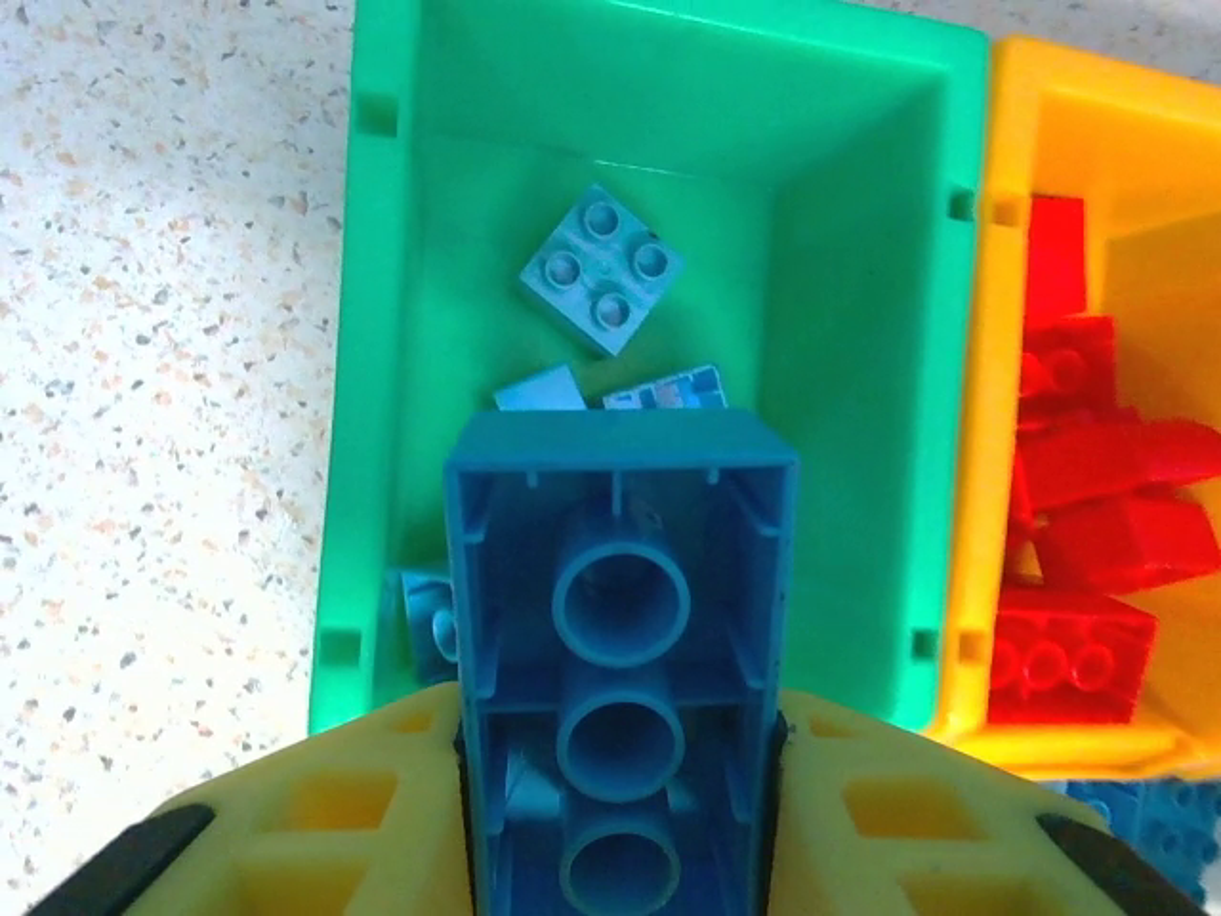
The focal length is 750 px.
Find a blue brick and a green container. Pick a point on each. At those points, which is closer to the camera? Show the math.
Blue brick: pixel (620, 539), depth ≈ 7.3 cm
Green container: pixel (794, 142), depth ≈ 18.0 cm
Depths: 7.3 < 18.0
Answer: blue brick
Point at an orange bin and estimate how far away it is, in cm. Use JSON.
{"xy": [1117, 134], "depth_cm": 16.7}
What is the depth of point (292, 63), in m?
0.189
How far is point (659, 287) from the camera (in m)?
0.189
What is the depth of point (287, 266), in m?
0.191
